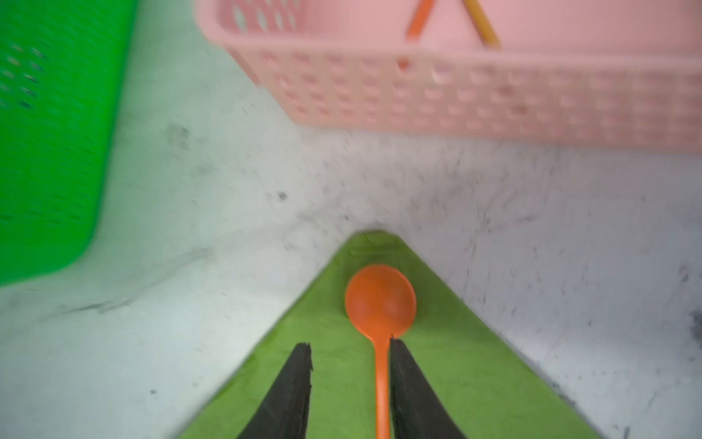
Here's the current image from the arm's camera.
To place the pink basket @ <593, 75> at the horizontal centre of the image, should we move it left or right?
left
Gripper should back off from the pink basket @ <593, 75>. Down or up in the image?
down
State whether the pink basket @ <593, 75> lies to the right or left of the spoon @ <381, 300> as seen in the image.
right
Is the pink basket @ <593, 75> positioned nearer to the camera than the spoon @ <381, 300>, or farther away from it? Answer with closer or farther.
closer
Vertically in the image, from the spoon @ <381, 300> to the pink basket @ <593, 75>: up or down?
up
